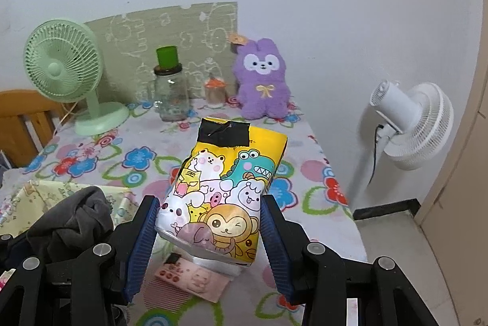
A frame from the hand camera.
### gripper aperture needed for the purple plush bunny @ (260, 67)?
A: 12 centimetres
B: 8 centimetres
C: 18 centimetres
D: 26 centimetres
A

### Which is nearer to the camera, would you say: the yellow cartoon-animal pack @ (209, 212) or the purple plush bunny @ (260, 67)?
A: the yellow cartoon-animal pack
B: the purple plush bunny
A

